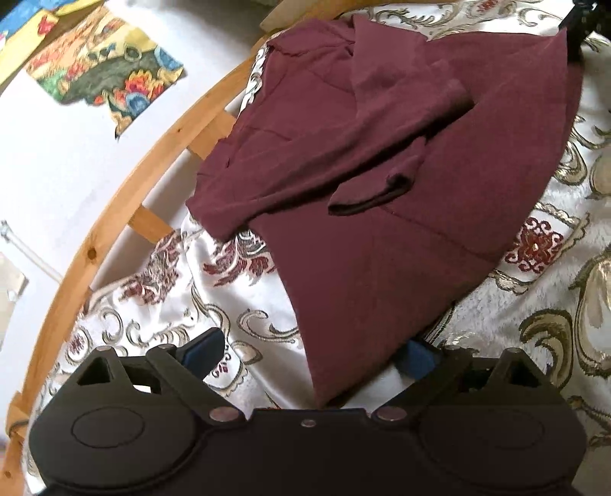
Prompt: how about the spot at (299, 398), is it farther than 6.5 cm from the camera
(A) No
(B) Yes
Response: (B)

